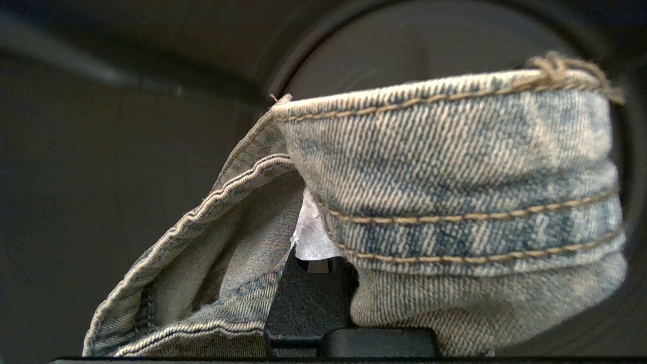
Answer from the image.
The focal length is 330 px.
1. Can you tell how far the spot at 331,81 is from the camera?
Approximately 61.1 cm.
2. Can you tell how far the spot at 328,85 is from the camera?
Approximately 61.1 cm.
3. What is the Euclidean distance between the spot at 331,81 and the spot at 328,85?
Approximately 0.9 cm.
